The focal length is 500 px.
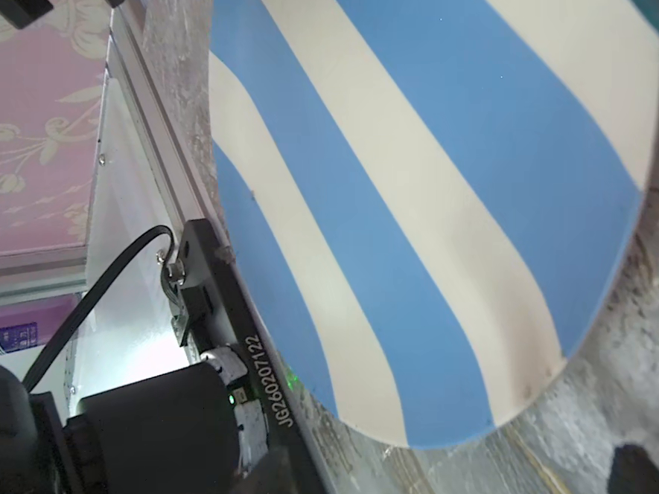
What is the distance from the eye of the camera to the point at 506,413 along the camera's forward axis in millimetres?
114

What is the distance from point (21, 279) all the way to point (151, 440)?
0.409 m

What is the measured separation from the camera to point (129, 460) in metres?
0.219

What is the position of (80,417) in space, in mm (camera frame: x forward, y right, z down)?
(232, -92, 60)

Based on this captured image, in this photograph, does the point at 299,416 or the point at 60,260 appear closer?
the point at 299,416

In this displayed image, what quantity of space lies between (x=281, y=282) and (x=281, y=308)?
10mm

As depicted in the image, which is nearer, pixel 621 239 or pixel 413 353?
pixel 621 239

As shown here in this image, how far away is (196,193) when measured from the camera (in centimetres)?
31.1

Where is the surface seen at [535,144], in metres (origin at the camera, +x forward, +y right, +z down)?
(0.104, 0.046, -0.021)

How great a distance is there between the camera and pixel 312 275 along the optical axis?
19.7 centimetres

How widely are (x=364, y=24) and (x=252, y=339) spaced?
0.156 m

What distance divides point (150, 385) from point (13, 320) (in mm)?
426

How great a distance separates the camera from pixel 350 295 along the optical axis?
0.178 metres

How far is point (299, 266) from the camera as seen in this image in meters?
0.204

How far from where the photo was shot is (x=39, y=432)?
211 millimetres

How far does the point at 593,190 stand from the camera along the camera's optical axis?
91 millimetres

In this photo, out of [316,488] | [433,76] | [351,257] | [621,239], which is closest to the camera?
[621,239]

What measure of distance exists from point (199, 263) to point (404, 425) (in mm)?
166

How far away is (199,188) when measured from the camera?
1.001 feet

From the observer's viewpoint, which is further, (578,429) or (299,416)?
(299,416)

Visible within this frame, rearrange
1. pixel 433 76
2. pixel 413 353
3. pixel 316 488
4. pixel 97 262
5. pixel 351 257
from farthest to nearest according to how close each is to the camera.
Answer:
pixel 97 262 > pixel 316 488 > pixel 351 257 > pixel 413 353 > pixel 433 76

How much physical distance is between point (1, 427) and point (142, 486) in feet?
0.166

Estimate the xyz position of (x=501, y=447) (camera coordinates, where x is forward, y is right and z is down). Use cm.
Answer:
(13.4, 4.7, 5.1)
